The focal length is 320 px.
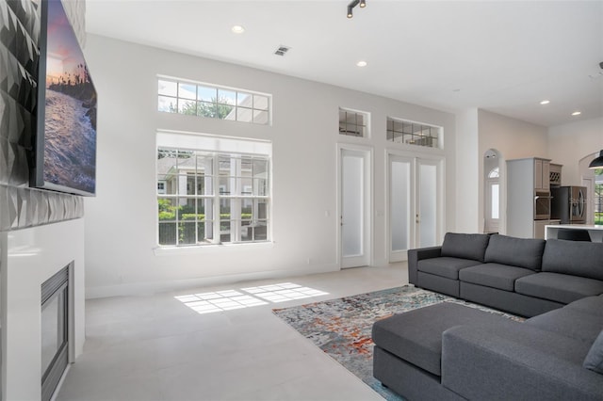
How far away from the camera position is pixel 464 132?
7582 mm

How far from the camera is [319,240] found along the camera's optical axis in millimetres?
5793

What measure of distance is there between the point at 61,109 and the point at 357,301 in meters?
3.52

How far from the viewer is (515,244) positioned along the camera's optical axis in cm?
402

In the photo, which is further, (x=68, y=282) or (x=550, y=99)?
(x=550, y=99)

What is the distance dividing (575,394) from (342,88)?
5.63 meters

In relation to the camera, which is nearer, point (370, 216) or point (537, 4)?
point (537, 4)

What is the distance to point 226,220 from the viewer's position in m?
5.15

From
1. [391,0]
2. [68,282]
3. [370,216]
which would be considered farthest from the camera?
[370,216]

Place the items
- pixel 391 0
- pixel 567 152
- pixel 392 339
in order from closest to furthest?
pixel 392 339 → pixel 391 0 → pixel 567 152

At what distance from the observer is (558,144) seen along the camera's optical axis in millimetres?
8883

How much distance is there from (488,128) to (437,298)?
5.30 meters

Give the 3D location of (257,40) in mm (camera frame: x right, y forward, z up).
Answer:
(-596, 4348, 2186)

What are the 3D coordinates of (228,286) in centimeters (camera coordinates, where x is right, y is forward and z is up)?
(-109, 479, -129)

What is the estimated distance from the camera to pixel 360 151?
632cm

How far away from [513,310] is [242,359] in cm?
294

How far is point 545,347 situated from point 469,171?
6.54 m

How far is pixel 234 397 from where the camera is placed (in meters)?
2.07

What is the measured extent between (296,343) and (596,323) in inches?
85.6

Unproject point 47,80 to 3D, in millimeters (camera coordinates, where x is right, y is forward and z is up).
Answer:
(-1146, 1441, 542)

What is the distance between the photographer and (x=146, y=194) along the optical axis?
14.8 feet

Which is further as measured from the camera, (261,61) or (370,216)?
(370,216)

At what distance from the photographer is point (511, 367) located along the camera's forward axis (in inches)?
57.0
